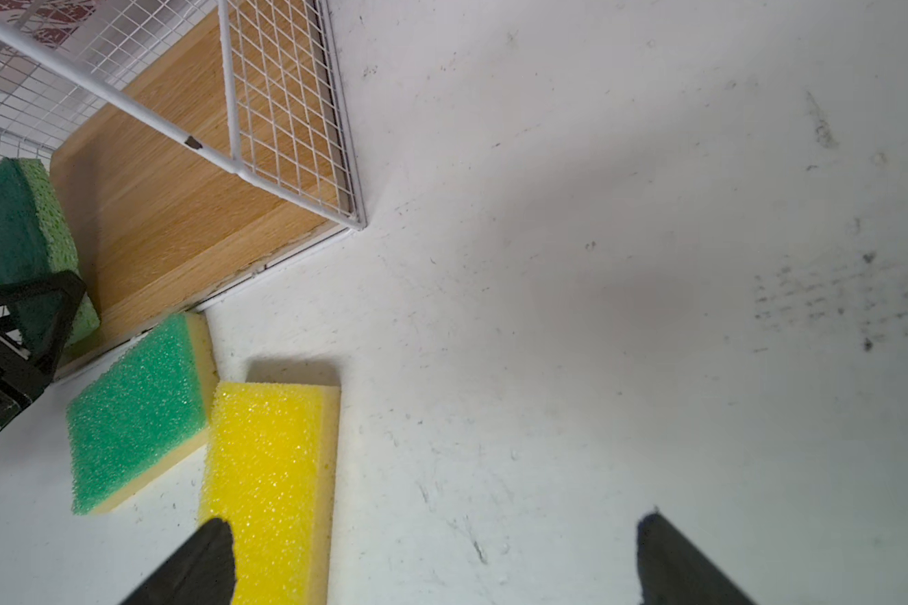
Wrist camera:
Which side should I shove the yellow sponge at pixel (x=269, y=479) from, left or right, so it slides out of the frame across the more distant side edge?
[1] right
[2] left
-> 2
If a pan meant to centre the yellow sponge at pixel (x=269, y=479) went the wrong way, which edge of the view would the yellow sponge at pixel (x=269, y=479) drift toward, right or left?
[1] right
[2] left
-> 2
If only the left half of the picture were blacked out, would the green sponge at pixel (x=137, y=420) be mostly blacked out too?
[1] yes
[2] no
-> 1
